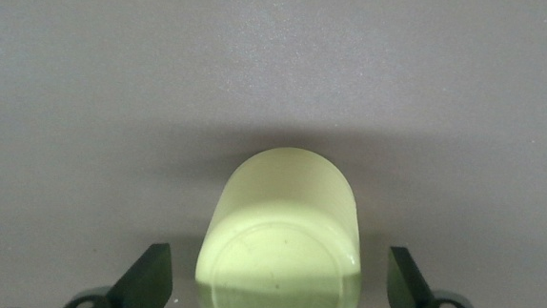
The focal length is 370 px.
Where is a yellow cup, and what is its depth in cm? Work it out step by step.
Pixel: (278, 272)
Opposite edges: (201, 248), (358, 248)
Span in pixels = 358 - 201 = 157 px
Physical span: about 5.3 cm
Depth = focal length * physical span / span in pixels = 370 * 5.3 / 157 = 12.5 cm
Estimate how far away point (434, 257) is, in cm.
20.2
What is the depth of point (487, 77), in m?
0.199
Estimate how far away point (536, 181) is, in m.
0.201
